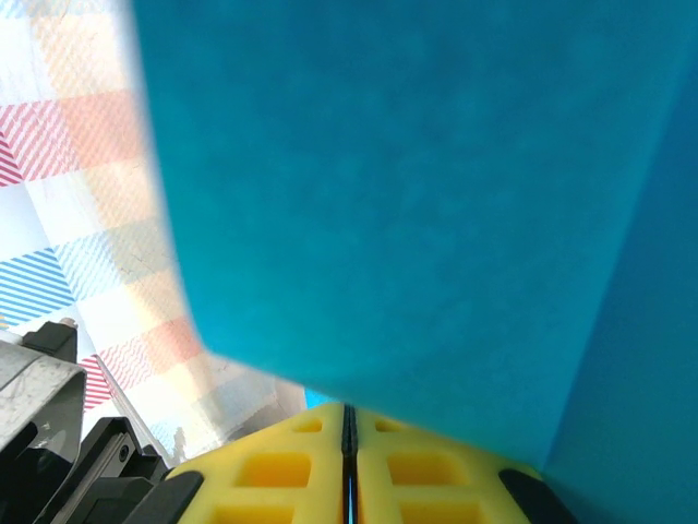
How far does the camera sit from the spot at (211, 409) (centimetres)? A rough figure will do. Return JSON. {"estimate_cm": 20}
What's the extra depth of the spot at (139, 337) beyond the spot at (41, 465) (centimetres)? A rough figure will do. Return JSON. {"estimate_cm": 17}
how much deeper in the frame is the spot at (103, 376) than the spot at (429, 416)
Give it in centimetres. A rough figure will do. Return JSON. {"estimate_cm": 56}
Could you estimate how far the spot at (517, 191) is from the camera (centimetres)? A rough figure will do. Return JSON. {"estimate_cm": 4}
So how far away from us is the spot at (476, 141) in this picture (centimetres)? A rough figure will do. Return JSON. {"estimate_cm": 4}
